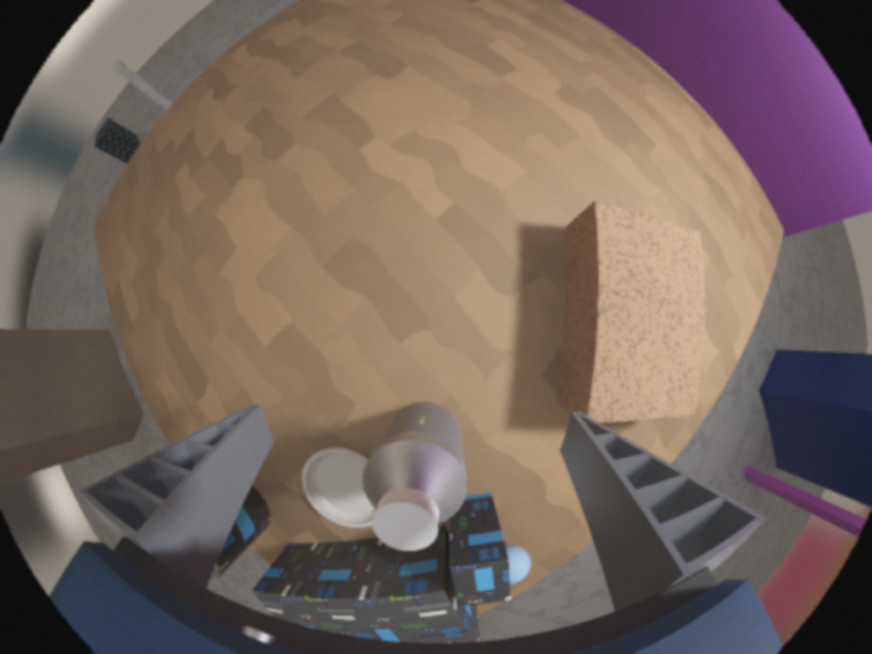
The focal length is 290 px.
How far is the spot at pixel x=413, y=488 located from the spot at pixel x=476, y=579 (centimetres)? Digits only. 10.0
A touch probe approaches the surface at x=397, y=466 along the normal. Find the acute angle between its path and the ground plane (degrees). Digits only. 34
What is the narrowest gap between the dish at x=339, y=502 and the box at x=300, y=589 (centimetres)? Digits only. 2.6
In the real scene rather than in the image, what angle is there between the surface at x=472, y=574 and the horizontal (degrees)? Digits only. 0
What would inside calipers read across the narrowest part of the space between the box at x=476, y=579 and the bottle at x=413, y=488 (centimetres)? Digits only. 3.7
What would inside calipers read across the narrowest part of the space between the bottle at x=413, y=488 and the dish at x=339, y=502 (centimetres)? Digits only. 1.7
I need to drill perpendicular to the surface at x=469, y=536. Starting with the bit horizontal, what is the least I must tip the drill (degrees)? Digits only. 0
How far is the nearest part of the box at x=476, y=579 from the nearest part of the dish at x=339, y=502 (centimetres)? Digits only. 5.1
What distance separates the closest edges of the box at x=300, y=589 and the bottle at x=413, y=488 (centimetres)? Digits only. 6.8
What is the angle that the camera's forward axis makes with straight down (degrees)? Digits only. 2
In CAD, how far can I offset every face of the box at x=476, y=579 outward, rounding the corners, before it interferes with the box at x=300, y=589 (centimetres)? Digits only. 0.5
